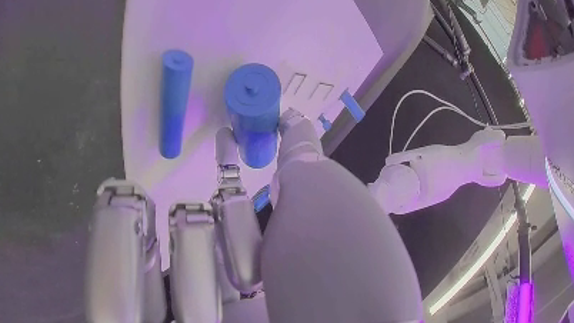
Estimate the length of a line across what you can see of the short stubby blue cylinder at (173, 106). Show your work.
Actual size: about 4.9 cm
Edges: (168, 158), (179, 50)
Apparent size = sqrt((179 - 168)^2 + (158 - 50)^2) = 109 px
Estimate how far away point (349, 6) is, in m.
0.13
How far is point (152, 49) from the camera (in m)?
0.07
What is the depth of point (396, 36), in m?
0.28
